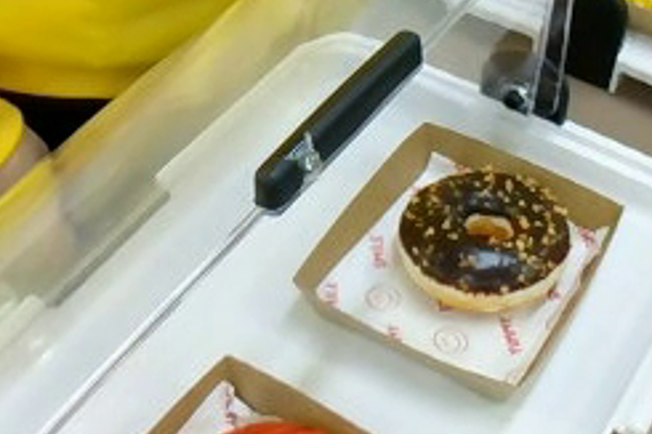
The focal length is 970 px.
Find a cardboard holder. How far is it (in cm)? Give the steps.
Location: (592, 209)
Opposite edges: (353, 201), (574, 312)
Apparent span = √((574 − 353)² + (312 − 201)²) = 247 px
True span ≈ 13.5 cm
Distance = focal length × true span ÷ apparent span = 970 × 13.5 ÷ 247 = 53.0 cm
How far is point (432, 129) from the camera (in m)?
0.563
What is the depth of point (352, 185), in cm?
56.5
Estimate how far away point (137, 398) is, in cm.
48.1
